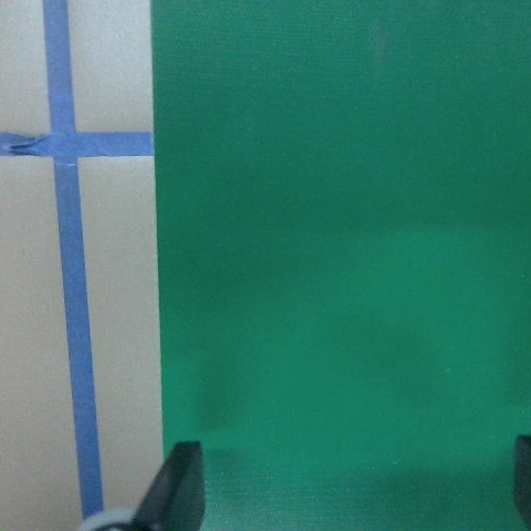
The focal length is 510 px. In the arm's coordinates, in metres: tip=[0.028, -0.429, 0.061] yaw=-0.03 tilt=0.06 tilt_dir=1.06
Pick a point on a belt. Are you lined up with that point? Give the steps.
Belt: pixel (405, 221)
Where the gripper would land: (355, 450)
Offset right in the picture ≈ 0.016 m
Offset up in the picture ≈ 0.071 m
Picture right, in the arm's axes = (cos(yaw), sin(yaw)) = (cos(-0.03), sin(-0.03)) = (1.000, -0.030)
Picture up, in the arm's axes = (-sin(yaw), cos(yaw)) = (0.030, 1.000)
Move = offset right * picture right + offset up * picture up = 0.016 * (1.000, -0.030) + 0.071 * (0.030, 1.000) = (0.018, 0.071) m
Target = tip + move = (0.028, -0.429) + (0.018, 0.071) = (0.046, -0.358) m
Distance to move = sqrt(0.018^2 + 0.071^2) = 0.073 m
Lined up (within 0.02 m)? 0.073 >= 0.02, so no
